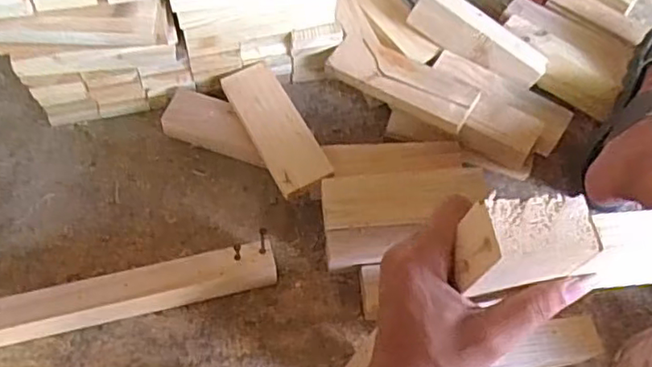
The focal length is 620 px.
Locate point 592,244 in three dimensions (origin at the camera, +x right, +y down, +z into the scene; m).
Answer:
(0.132, 0.030, 0.310)

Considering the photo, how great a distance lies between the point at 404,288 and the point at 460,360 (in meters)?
0.050

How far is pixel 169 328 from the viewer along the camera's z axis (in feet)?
2.355

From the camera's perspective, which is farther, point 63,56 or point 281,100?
point 281,100

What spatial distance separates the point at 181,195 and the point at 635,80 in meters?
0.622

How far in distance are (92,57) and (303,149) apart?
277 mm

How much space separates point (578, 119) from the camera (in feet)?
2.772

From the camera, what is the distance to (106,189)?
803mm

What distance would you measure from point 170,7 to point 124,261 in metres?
0.313

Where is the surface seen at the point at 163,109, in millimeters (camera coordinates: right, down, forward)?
(-223, -103, 845)

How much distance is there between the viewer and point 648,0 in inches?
39.34

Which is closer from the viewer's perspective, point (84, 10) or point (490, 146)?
point (84, 10)

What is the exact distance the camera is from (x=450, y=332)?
13.74 inches

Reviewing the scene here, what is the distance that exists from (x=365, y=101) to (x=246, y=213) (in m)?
0.237

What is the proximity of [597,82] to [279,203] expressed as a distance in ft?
1.507

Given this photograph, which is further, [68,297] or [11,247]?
[11,247]

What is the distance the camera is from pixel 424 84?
79.8 cm

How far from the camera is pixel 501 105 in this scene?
81.0 centimetres

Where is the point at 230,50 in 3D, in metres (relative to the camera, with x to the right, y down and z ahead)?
(-0.125, -0.174, 0.807)

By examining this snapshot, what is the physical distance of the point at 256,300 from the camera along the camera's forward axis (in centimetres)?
73.7

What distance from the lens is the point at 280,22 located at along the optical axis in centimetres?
78.0
